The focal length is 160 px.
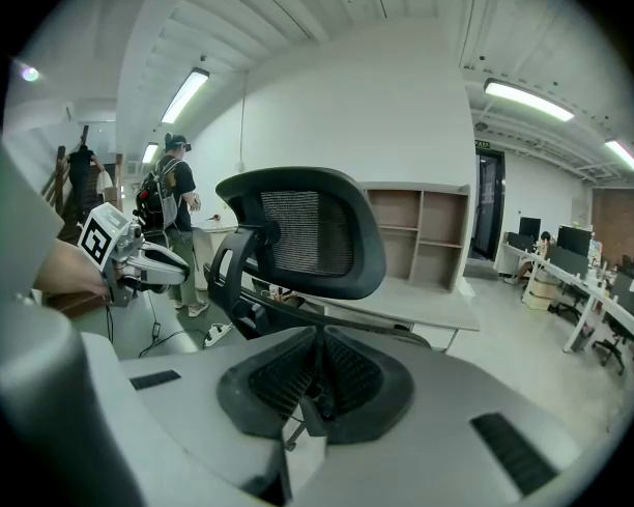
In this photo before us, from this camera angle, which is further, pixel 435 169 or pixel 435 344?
pixel 435 169

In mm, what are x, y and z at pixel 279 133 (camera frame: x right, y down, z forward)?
(-319, -1007, 1100)

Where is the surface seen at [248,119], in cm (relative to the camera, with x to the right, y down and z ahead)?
(-68.7, -132.7, 119.4)

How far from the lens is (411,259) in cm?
88.5

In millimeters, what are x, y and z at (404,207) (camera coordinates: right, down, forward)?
(525, -274, 845)

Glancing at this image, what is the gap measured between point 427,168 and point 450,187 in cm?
17.7

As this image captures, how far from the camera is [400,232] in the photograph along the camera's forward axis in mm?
885

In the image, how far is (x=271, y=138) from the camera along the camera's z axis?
1142 mm

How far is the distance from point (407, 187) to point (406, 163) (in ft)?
0.53

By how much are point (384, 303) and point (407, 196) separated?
0.63 m

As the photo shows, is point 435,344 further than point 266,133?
No

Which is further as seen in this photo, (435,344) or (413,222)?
(413,222)

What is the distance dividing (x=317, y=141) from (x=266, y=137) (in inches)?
20.46

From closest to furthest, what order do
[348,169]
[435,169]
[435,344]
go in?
[435,344] < [435,169] < [348,169]

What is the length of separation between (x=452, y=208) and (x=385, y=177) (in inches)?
17.31

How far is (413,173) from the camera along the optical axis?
2.613 feet

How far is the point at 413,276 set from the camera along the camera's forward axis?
0.90m

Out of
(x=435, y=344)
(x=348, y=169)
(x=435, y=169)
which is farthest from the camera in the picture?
(x=348, y=169)

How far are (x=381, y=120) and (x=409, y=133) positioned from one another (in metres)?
0.20

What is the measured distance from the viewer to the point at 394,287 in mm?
839

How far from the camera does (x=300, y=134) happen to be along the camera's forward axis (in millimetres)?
1031

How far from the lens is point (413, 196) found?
800mm

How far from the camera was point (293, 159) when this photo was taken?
3.635 feet
